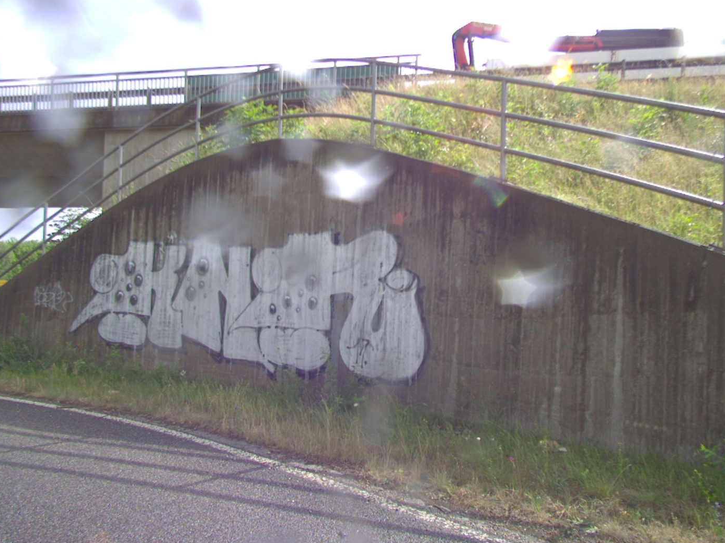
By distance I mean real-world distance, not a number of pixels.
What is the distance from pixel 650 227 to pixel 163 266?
7.23 meters

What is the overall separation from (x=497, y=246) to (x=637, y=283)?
4.74ft

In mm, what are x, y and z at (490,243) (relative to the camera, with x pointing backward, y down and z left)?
(-5896, -307, -1414)

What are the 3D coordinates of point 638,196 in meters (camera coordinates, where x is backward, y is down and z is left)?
(-6.69, -0.91, -3.43)

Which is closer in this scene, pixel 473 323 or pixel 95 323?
pixel 473 323

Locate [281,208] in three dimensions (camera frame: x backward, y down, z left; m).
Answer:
(-7.77, -0.92, 1.22)

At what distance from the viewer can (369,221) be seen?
6.87 meters

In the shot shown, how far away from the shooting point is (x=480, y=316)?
19.4 feet

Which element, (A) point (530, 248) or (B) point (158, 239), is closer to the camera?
(A) point (530, 248)

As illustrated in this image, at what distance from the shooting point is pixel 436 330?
622 centimetres

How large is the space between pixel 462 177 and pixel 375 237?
1.35m

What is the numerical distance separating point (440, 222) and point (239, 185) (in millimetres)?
3576

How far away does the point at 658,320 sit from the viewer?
15.8 ft

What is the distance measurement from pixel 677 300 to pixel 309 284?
14.4 feet

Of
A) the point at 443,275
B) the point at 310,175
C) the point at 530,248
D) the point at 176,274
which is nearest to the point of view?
the point at 530,248

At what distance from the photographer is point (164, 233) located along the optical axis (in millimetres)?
8906

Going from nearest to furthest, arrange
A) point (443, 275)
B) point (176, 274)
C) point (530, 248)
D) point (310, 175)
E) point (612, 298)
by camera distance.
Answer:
point (612, 298)
point (530, 248)
point (443, 275)
point (310, 175)
point (176, 274)

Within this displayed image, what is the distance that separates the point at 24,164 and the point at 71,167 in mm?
1635

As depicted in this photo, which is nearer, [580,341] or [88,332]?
[580,341]

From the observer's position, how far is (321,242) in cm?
734

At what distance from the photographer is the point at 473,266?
236 inches

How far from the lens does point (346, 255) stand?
7067mm

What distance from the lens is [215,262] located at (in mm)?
8339
